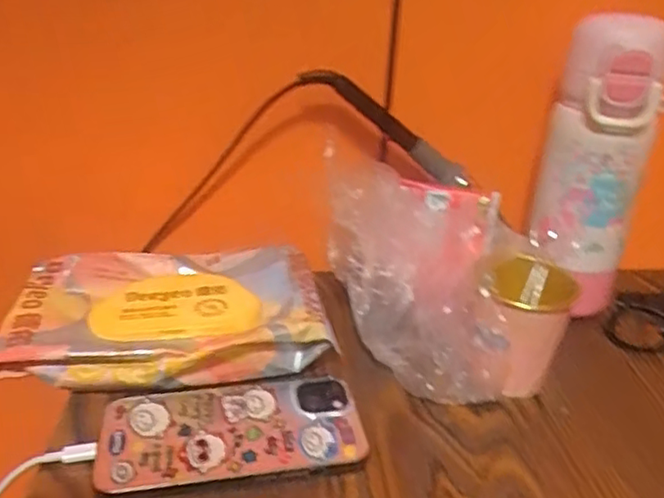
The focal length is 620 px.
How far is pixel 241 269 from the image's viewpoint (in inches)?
18.83

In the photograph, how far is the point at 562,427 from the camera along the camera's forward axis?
1.264 feet

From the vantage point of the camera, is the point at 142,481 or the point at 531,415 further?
the point at 531,415

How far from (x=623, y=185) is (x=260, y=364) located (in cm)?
27.6

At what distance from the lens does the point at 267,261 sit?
47.3 centimetres

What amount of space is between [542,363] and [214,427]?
8.20 inches

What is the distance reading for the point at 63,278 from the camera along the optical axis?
1.481 feet

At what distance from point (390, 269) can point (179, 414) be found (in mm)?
164

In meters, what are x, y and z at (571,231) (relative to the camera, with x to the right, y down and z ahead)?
(0.174, -0.013, 0.449)

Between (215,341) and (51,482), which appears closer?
(51,482)

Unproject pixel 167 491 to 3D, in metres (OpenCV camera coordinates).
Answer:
(-0.087, 0.129, 0.329)

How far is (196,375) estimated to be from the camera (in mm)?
397

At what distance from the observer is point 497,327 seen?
0.37 m

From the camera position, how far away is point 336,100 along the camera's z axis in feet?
1.54

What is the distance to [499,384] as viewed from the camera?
0.40m

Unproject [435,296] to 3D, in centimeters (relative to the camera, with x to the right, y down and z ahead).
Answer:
(7.4, 3.4, 44.0)

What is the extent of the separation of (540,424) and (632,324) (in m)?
0.15

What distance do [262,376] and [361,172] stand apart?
0.15 meters

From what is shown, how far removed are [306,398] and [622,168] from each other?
10.32 inches

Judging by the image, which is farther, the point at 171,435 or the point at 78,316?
the point at 78,316

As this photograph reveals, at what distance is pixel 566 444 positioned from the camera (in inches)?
14.64

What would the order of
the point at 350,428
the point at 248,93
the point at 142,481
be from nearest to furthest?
the point at 142,481, the point at 350,428, the point at 248,93

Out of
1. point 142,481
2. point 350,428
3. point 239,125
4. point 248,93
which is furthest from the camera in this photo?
point 239,125
